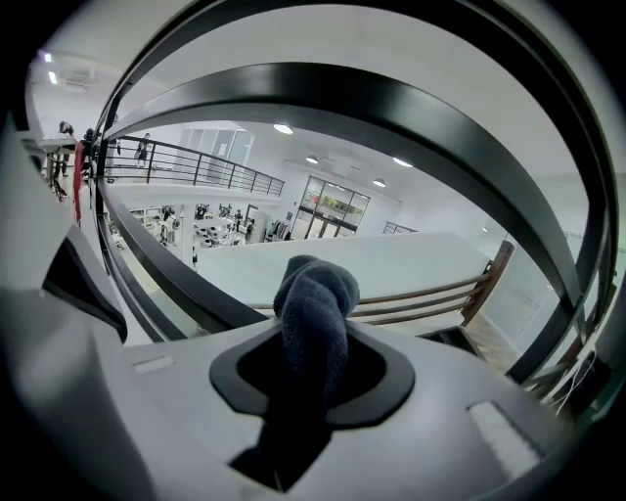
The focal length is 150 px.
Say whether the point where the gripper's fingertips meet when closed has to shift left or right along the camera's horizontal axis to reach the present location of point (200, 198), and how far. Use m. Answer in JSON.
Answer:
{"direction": "left", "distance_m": 2.988}

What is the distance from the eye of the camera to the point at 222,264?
2011 mm

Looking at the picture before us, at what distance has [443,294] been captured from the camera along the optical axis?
1.367 metres

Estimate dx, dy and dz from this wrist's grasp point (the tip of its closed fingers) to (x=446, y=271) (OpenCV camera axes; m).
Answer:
(1.478, 0.227, 1.222)

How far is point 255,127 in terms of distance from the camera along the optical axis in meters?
3.890

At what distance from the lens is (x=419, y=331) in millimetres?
1478

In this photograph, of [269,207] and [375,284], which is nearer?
[375,284]

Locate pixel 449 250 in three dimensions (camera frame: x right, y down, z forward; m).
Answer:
(1.464, 0.047, 1.290)

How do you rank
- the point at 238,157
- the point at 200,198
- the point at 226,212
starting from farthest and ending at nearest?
the point at 226,212
the point at 238,157
the point at 200,198

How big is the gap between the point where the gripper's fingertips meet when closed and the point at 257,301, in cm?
219.0

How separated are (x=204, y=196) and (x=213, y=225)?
4.477 feet

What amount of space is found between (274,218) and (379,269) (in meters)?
7.643

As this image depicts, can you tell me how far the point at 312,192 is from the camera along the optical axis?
7718mm

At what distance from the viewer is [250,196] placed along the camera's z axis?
16.794ft

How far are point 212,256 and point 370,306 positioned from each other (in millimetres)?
2357

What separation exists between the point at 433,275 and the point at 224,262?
108.47 inches

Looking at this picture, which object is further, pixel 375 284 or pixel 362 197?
pixel 362 197

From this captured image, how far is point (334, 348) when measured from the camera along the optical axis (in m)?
0.076

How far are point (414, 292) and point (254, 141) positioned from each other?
614.3 cm

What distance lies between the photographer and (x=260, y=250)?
1804 millimetres

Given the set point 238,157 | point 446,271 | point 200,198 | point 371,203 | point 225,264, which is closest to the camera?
point 446,271

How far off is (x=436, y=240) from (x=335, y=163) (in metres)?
5.222

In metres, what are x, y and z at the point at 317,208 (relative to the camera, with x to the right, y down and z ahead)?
(0.080, -2.065, 7.877)

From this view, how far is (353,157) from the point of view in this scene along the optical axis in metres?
5.178

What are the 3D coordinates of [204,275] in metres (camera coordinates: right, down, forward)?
(-1.915, 0.496, 2.168)

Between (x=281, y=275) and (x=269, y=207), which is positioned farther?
(x=269, y=207)

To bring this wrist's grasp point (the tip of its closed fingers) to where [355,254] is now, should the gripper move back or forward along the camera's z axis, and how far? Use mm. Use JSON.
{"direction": "forward", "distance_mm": 1436}
